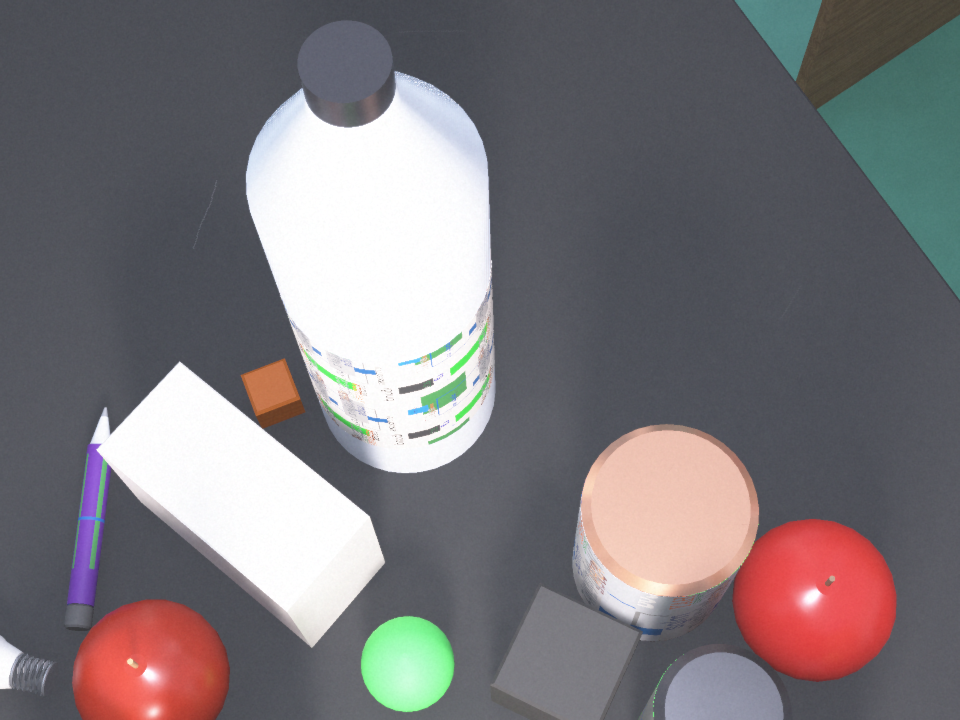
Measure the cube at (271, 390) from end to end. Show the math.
Actual span: about 2.9 cm
Opposite edges: (262, 367), (283, 420)
Apparent span = sqrt((283 - 262)^2 + (420 - 367)^2) = 57 px
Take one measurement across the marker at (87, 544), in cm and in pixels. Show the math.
Actual span: about 11.2 cm
Opposite edges: (77, 630), (105, 407)
Apparent span = sqrt((105 - 77)^2 + (630 - 407)^2) = 225 px
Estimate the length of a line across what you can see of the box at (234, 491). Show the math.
Actual span: about 13.6 cm
Opposite edges: (136, 407), (356, 595)
Apparent span = sqrt((356 - 136)^2 + (595 - 407)^2) = 289 px
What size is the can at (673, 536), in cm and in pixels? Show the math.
Actual span: about 7.2 cm
Opposite edges: (585, 482), (735, 574)
Apparent span = sqrt((735 - 585)^2 + (574 - 482)^2) = 176 px
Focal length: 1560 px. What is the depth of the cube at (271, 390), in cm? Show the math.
Distance = focal length * actual span / apparent span = 1560 * 2.9 / 57 = 79.4 cm
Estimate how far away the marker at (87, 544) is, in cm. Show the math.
Distance = focal length * actual span / apparent span = 1560 * 11.2 / 225 = 77.7 cm
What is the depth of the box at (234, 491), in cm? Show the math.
Distance = focal length * actual span / apparent span = 1560 * 13.6 / 289 = 73.4 cm
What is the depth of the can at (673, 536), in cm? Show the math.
Distance = focal length * actual span / apparent span = 1560 * 7.2 / 176 = 63.8 cm
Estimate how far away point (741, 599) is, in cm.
69.6
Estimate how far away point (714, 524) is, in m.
0.641
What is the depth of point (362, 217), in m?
0.528
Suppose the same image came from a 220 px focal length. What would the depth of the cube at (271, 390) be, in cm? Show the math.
Distance = focal length * actual span / apparent span = 220 * 2.9 / 57 = 11.2 cm
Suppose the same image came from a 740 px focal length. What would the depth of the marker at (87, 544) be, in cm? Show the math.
Distance = focal length * actual span / apparent span = 740 * 11.2 / 225 = 36.8 cm
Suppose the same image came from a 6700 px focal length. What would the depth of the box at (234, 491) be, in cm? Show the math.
Distance = focal length * actual span / apparent span = 6700 * 13.6 / 289 = 315.3 cm
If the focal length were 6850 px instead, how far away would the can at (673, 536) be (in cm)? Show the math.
Distance = focal length * actual span / apparent span = 6850 * 7.2 / 176 = 280.2 cm
